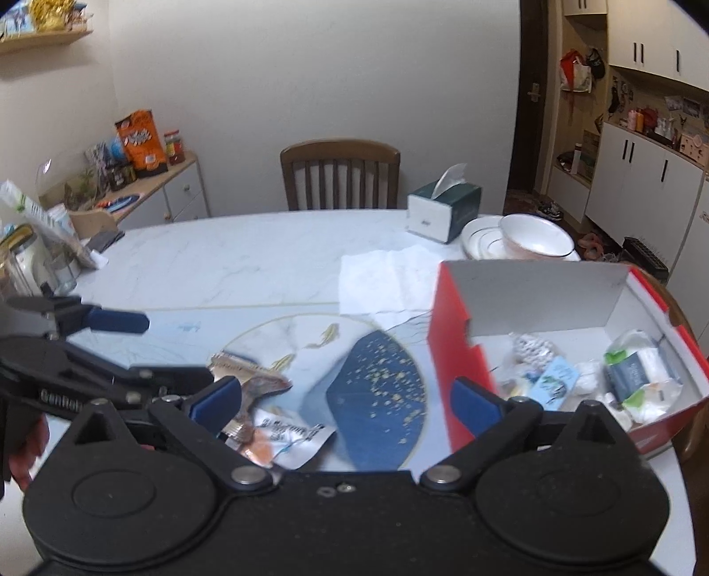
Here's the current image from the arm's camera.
(1) How far off is the surface at column 517, row 153 from whoever took this picture?
Solution: 254.4 cm.
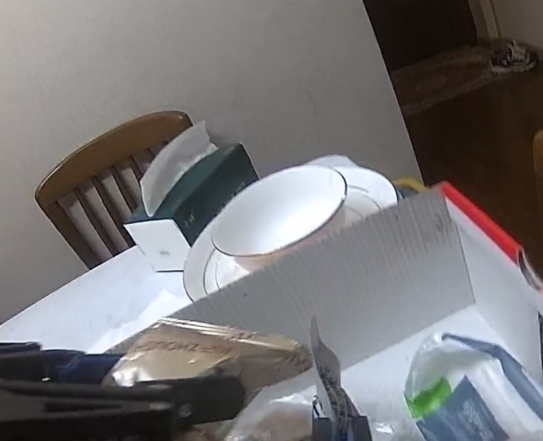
(2) How far off is the surface at column 136, row 63 from whoever took this picture?
Solution: 119.5 cm.
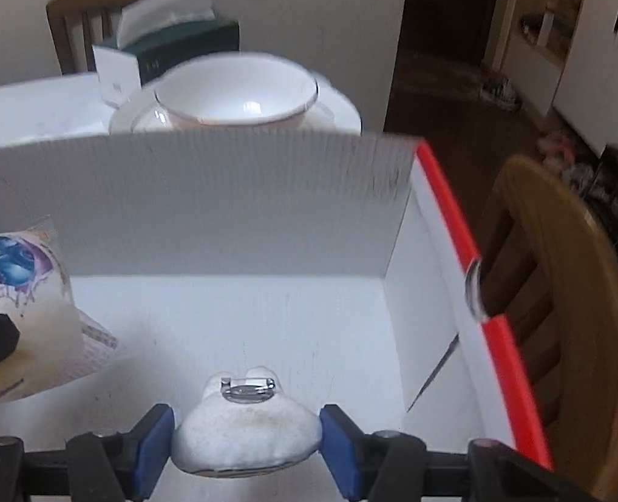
(3) How far off is the surface at column 451, row 167 from whoever took this picture?
Solution: 184.8 cm.
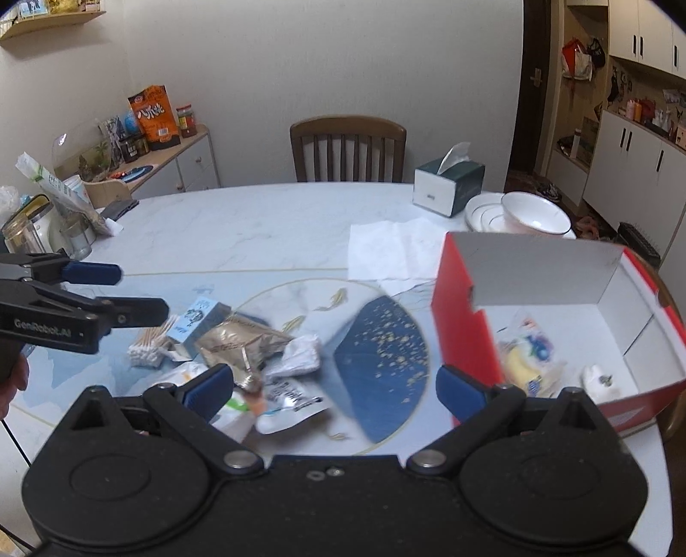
(4) How far off is the surface at column 494, row 422 from whoever took this picture?
Solution: 6.8 cm.
